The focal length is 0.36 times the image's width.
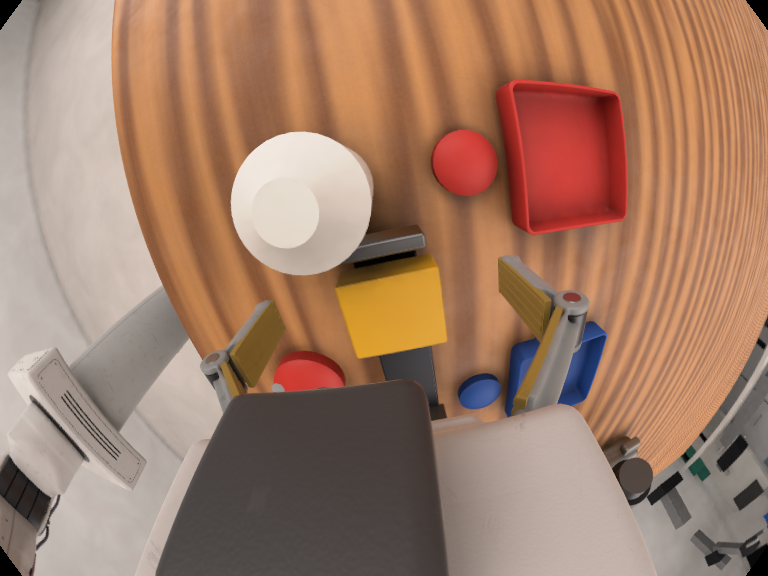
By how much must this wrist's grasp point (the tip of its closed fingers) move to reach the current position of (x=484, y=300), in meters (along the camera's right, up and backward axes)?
(0.087, -0.006, -0.061)

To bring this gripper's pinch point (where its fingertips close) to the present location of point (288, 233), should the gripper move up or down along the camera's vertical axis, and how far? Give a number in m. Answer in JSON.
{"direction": "up", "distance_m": 0.026}

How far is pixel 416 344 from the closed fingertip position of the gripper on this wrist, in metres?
0.039

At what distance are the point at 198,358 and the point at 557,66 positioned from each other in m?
1.647

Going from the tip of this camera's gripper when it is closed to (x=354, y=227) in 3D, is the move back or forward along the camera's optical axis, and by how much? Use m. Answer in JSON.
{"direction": "back", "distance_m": 0.057}

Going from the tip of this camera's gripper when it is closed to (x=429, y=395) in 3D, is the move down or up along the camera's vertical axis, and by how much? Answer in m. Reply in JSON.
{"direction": "down", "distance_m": 0.098}

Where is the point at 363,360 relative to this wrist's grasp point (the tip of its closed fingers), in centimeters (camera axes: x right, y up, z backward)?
(-2.0, -6.4, -8.5)

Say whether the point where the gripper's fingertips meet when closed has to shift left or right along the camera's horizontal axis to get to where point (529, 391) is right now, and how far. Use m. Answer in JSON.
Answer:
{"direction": "right", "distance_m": 0.042}

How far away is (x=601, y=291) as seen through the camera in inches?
9.23

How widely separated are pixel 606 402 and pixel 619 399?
3.9 cm

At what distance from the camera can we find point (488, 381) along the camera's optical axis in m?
0.262

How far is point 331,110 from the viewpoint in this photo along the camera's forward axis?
16.6cm

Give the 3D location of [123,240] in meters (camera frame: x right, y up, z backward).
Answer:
(-1.266, 0.231, -0.920)

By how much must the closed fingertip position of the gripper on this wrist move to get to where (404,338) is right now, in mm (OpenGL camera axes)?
(12, -28, -3)

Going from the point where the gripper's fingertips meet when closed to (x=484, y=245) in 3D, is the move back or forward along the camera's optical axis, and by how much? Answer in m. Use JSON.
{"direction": "forward", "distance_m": 0.039}

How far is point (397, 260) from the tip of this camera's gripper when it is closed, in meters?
0.024

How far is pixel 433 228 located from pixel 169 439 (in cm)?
269.9

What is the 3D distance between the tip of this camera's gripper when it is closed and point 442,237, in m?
0.071

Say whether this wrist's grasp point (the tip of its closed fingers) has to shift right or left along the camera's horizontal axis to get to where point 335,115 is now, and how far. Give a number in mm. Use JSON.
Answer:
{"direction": "left", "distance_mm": 35}

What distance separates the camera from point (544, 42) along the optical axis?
135 millimetres
